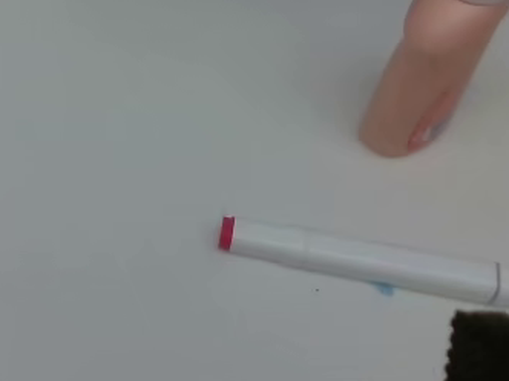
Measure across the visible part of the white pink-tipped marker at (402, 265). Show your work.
Actual span ≈ 1.8 cm
Opposite edges: (398, 288), (406, 248)
Apparent span = √((406 − 398)² + (288 − 248)²) = 41 px
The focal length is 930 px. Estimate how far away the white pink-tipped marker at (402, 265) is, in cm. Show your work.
Distance from the camera = focal length × actual span / apparent span = 930 × 1.8 / 41 = 40.8 cm
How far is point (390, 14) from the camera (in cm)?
50.2
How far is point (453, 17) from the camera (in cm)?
38.1
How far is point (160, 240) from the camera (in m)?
0.417
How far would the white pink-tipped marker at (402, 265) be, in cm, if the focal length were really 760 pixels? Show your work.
Distance from the camera = focal length × actual span / apparent span = 760 × 1.8 / 41 = 33.4 cm
